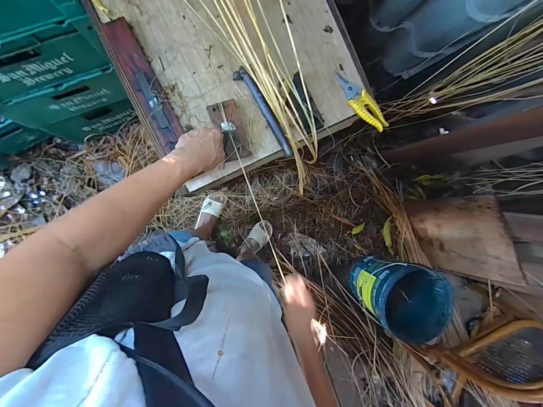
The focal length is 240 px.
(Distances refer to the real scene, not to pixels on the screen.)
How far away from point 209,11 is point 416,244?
4.405 ft

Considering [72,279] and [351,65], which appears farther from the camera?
[351,65]

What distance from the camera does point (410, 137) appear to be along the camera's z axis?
58.03 inches

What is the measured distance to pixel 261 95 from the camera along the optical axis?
1.713 ft

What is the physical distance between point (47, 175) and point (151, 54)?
1.078 metres

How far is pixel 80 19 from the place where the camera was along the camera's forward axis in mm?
588

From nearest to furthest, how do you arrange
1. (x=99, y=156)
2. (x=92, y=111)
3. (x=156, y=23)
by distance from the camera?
(x=156, y=23) → (x=92, y=111) → (x=99, y=156)

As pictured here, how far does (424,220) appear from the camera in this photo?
1275mm

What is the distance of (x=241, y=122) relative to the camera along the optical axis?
20.91 inches

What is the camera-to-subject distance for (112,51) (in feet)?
1.663

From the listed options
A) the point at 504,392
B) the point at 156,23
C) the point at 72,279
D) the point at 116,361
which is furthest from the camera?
the point at 504,392

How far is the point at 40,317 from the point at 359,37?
4.573ft

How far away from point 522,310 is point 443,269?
0.348 m

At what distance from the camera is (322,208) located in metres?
1.297

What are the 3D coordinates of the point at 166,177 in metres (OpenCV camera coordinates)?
(-0.153, -0.038, 0.356)

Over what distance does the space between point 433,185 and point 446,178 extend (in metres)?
0.088

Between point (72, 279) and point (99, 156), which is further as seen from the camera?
point (99, 156)

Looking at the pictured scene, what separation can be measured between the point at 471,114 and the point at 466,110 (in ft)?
0.119

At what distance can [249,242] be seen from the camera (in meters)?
1.237

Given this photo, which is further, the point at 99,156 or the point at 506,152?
the point at 99,156

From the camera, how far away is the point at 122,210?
0.908 ft

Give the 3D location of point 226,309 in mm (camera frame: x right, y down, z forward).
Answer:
(-57, 133, 304)

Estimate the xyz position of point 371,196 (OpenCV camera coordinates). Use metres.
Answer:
(0.548, -0.040, 1.327)
